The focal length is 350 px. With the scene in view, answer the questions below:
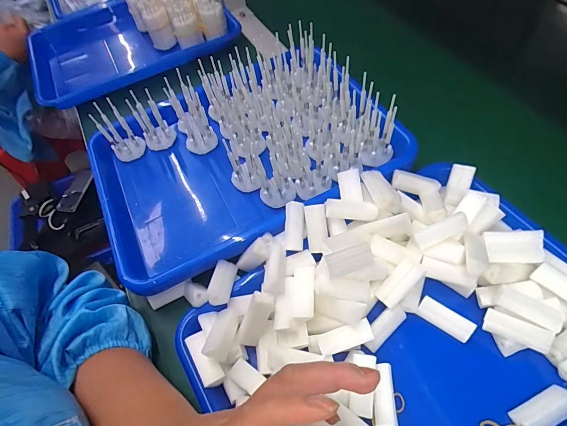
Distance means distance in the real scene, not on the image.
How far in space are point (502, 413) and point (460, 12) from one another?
1.335 metres

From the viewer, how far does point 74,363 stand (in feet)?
0.851

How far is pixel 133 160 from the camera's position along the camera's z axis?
1.444 ft

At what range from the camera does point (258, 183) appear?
1.287ft

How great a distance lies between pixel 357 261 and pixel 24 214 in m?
0.872

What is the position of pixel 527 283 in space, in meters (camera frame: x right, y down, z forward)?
(0.208, 0.061, 0.299)

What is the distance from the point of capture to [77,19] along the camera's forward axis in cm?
63.7

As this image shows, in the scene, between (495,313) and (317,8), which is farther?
(317,8)

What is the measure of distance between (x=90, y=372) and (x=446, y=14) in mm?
1435

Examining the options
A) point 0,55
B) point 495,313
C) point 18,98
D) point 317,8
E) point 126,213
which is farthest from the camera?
point 317,8

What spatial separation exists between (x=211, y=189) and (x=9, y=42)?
682 millimetres

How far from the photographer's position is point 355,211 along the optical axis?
0.324 metres

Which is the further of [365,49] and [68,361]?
[365,49]

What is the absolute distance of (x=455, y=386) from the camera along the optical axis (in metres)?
0.281

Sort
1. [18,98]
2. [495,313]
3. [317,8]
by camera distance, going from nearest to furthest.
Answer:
1. [495,313]
2. [18,98]
3. [317,8]

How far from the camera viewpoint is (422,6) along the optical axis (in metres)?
1.226

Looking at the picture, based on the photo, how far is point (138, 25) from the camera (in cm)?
63.3

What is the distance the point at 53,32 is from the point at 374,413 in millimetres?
778

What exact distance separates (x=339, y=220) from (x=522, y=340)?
0.173m

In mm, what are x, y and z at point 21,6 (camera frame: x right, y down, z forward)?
(-582, -456, 791)

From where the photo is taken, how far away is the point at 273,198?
375 millimetres

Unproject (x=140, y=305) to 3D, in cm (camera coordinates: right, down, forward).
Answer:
(-14.5, 9.4, 34.6)

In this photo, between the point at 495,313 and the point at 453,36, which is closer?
the point at 495,313
